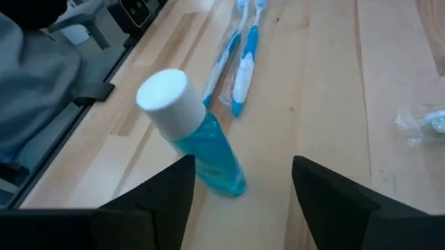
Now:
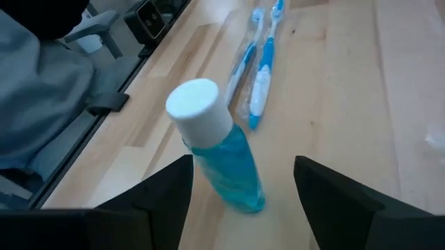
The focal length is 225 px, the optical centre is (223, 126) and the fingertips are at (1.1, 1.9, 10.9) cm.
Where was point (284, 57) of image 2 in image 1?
[267, 44]
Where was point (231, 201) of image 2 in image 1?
[212, 186]
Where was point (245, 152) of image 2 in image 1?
[220, 139]
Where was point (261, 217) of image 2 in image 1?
[242, 199]
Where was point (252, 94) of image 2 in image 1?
[235, 82]
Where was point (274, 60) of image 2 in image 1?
[258, 47]
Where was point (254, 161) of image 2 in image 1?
[230, 148]
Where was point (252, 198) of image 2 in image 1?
[231, 183]
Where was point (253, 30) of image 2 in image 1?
[238, 19]
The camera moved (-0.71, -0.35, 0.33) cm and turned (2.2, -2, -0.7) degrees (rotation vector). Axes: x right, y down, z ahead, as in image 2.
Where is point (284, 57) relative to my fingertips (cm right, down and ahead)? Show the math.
Match in image 1: (267, 44)
Lens distortion: small
With the camera's turn undone = (267, 44) rotated by (-2.2, 2, 0.7) degrees = (276, 54)
Disparity in x = 276 - 284 = -8 px, too small to triangulate
Depth ≈ 22.4 cm
Right of the camera = (x - centre x) × depth / focal length = (284 - 223) × 22.4 / 225 = 6.1 cm
Down from the camera = (y - centre y) × depth / focal length = (57 - 126) × 22.4 / 225 = -6.9 cm
Offset = (right, down, depth) - fingertips = (6.1, -6.9, 22.4) - (1.1, 1.9, 10.9) = (5.0, -8.8, 11.5) cm
Between the fingers? no
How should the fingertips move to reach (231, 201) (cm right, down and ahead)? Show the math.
Match in image 1: (212, 186)
Lens distortion: small
With the camera's turn undone = (212, 186) rotated by (-2.2, 2, 0.7) degrees = (219, 195)
Disparity in x = 219 - 231 = -12 px
Pixels from centre = 219 - 223 = -4 px
Depth = (focal length × move right - pixels from centre × move ahead) / disparity = (225 × (-0.71) - (-4) × 0.33) / (-12) = (-159.75 - (-1.32)) / (-12) = -158.43 / (-12) = 13.2 cm
Right of the camera = (x - centre x) × depth / focal length = (231 - 223) × 13.2 / 225 = 0.5 cm
Down from the camera = (y - centre y) × depth / focal length = (201 - 126) × 13.2 / 225 = 4.4 cm
Offset = (right, down, depth) - fingertips = (0.5, 4.4, 13.2) - (1.1, 1.9, 10.9) = (-0.6, 2.5, 2.3) cm
Between the fingers? no
